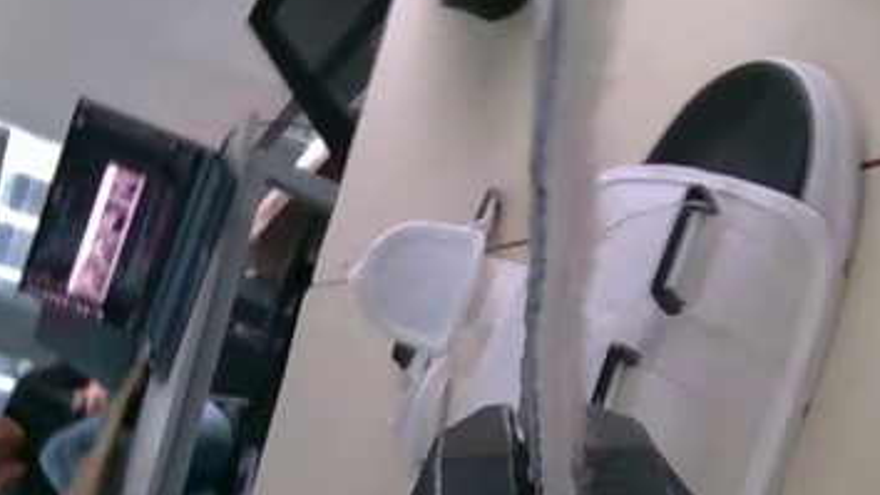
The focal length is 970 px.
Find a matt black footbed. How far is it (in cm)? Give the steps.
Pixel: (747, 128)
Edge pixels: (725, 176), (752, 62)
Apparent size = sqrt((752 - 725)^2 + (176 - 62)^2) = 117 px
Real size ≈ 3.6 cm
Distance from the camera = focal length * real size / apparent size = 970 * 3.6 / 117 = 29.8 cm
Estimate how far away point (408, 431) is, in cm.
40.5
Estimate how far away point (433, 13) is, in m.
0.647
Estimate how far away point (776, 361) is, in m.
0.249
